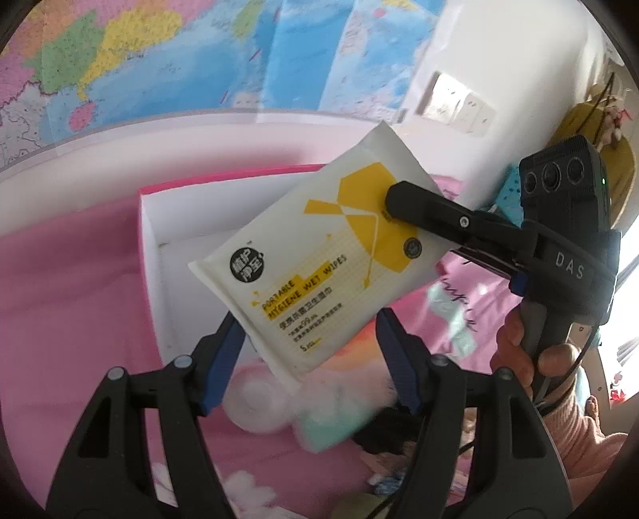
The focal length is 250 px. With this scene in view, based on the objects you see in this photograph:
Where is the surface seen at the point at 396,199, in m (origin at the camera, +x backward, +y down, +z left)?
(-0.109, -0.024, -0.041)

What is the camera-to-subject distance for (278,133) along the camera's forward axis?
277 mm

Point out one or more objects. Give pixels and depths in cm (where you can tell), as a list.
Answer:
- pink bed sheet [67,319]
- teal pack [331,423]: 15.8 cm
- open pink box [149,239]
- blurred white bottle [255,403]

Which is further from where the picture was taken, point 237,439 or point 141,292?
point 141,292

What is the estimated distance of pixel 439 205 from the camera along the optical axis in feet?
0.33

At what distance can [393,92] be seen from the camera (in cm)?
27.9

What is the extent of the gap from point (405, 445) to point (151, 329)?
0.21 meters

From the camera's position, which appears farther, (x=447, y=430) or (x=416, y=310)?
(x=416, y=310)

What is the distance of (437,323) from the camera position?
303mm

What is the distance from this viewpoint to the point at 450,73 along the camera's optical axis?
0.878 feet

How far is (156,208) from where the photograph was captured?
8.37 inches

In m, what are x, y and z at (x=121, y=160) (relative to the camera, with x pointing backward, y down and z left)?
(-0.203, -0.101, 0.212)

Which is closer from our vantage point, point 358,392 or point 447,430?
point 447,430

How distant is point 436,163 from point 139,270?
55.9 cm

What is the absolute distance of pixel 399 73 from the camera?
0.25 m

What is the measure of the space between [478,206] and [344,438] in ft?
2.94

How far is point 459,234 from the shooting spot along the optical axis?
0.11 meters

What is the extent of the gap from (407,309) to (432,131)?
31.5 cm
